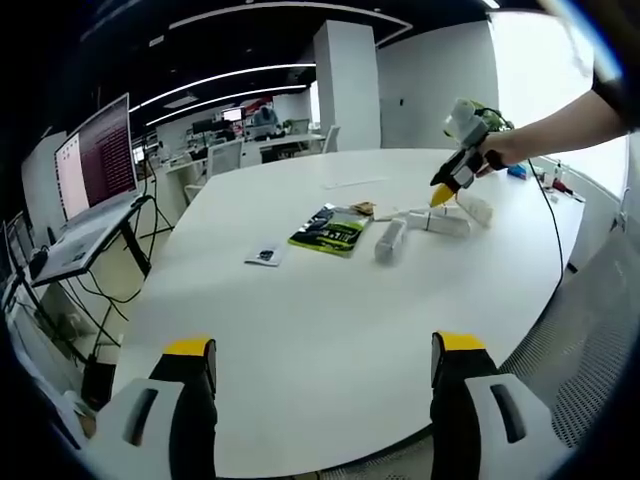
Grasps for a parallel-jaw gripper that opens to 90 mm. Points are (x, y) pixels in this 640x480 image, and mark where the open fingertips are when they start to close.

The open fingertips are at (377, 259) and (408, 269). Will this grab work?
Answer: No

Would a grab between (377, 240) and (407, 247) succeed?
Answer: Yes

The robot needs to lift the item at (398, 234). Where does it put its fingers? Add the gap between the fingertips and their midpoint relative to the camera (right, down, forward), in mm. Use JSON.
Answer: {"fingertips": [[371, 239], [411, 252]], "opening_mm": 72, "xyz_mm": [108, 9, 327]}

